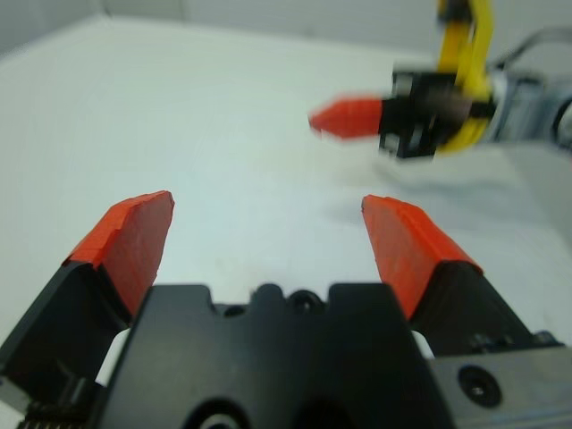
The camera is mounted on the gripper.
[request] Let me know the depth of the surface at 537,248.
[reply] 21.6 cm
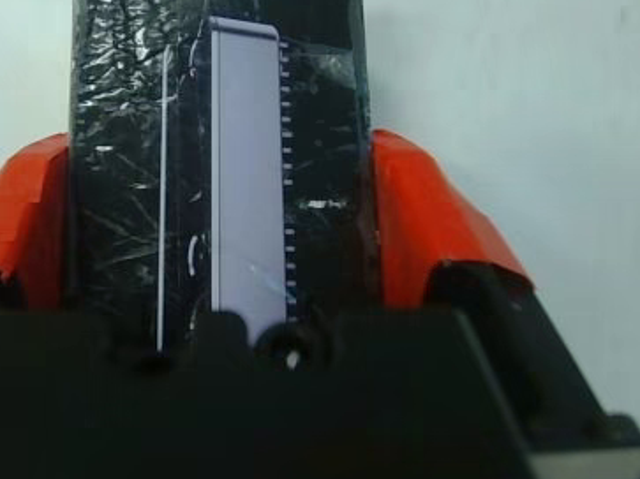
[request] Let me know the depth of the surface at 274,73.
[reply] 10.2 cm
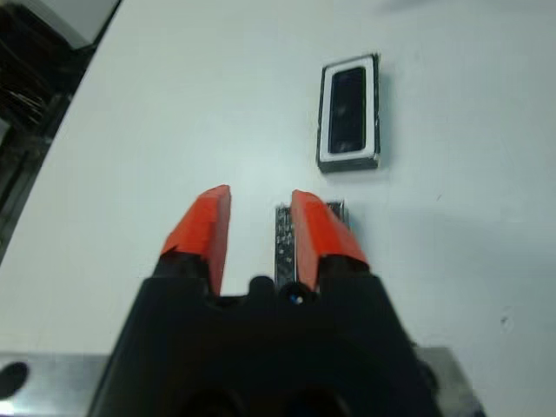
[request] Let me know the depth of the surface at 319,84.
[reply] 28.0 cm
